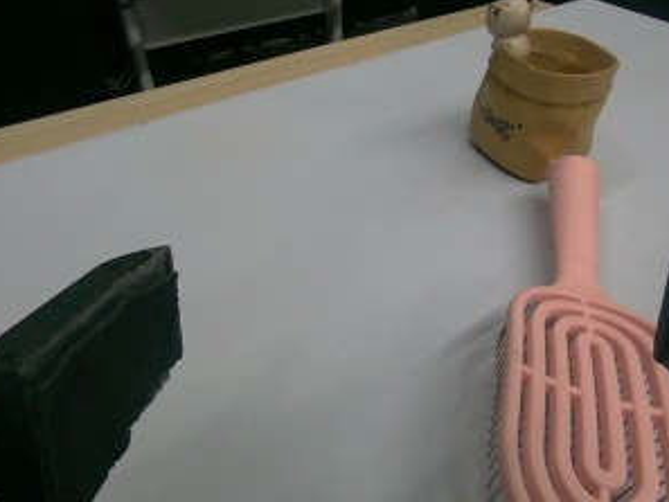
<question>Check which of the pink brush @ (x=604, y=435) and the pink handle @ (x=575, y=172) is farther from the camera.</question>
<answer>pink handle</answer>
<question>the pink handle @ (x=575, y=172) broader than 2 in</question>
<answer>nope</answer>
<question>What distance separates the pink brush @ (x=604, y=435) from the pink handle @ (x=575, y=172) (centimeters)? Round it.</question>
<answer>16</answer>
